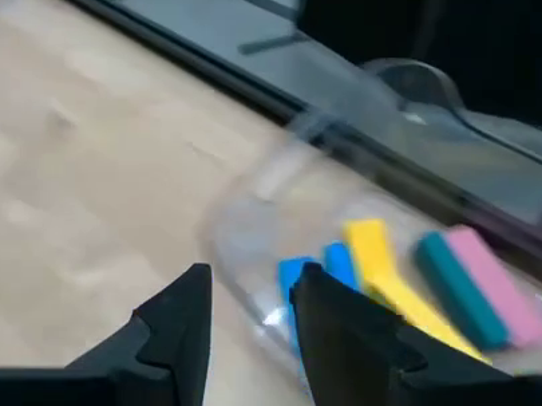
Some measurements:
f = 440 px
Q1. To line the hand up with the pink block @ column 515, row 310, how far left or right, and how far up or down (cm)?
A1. right: 16.2 and down: 8.9

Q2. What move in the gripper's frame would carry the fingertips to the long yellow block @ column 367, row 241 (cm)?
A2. right: 8.5, down: 6.4 and forward: 15.5

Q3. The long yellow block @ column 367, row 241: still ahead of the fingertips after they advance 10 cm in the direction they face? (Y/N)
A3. Y

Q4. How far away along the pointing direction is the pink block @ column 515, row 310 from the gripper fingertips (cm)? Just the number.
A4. 11.6

